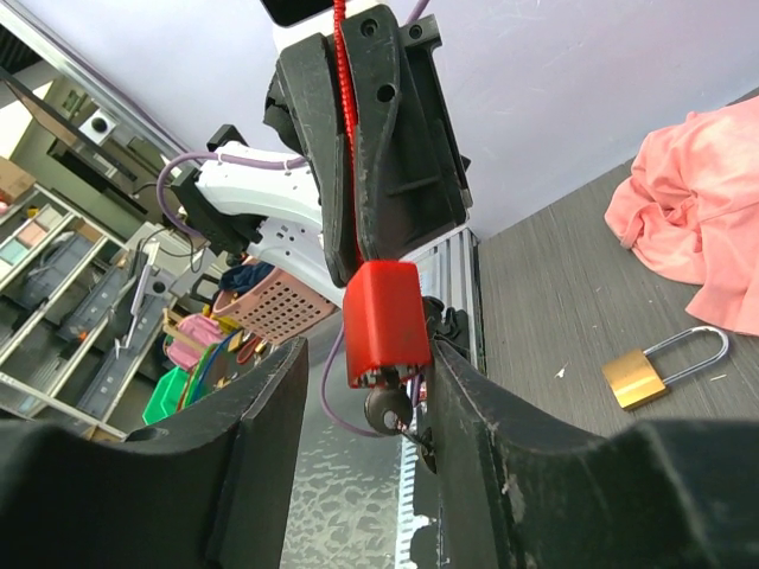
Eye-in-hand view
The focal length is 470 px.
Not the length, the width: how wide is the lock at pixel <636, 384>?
That'd be about 0.043 m.
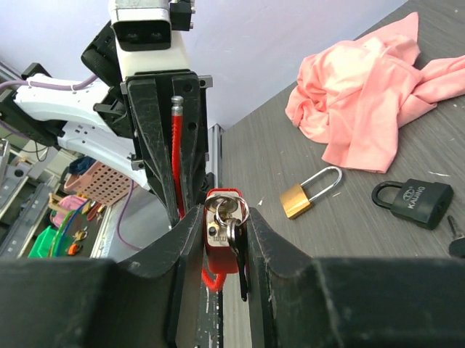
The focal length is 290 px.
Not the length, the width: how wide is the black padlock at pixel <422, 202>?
That'd be about 0.053 m.
